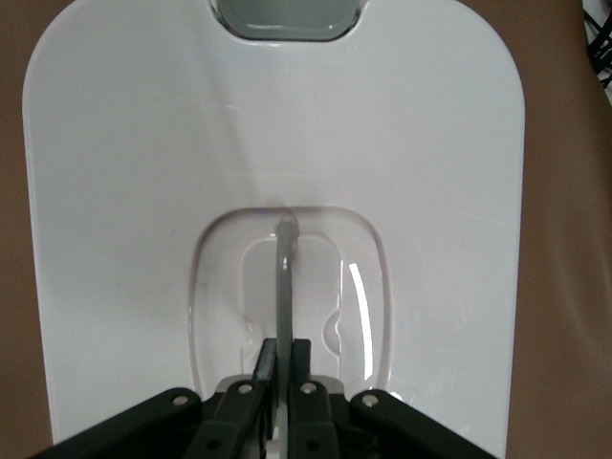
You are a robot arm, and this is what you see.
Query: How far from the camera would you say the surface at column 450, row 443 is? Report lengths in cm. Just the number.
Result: 9.2
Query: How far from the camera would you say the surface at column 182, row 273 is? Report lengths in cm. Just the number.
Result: 16.9
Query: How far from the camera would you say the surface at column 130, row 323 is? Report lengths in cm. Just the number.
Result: 16.9
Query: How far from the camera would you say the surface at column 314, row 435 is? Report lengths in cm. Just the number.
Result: 8.9
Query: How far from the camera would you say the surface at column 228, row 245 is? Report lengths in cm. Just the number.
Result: 17.1
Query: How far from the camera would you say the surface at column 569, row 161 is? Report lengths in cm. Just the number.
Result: 47.9
